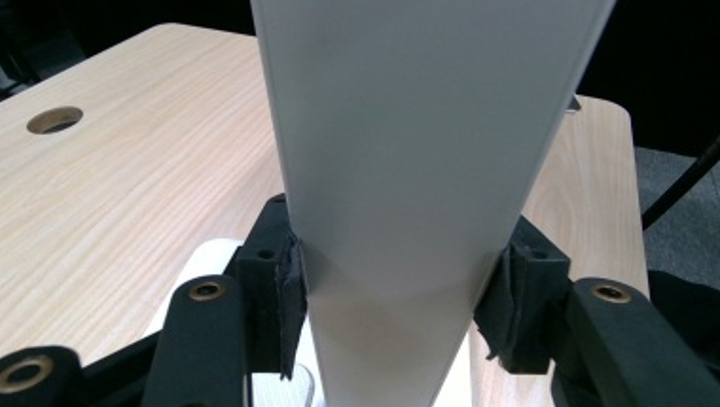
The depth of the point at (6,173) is 33.6 centimetres.
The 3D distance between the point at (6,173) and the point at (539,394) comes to 42.7 centimetres.
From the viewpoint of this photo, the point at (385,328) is 10.7 centimetres away.
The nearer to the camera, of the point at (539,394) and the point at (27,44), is the point at (539,394).
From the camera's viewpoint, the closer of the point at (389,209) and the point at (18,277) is the point at (389,209).
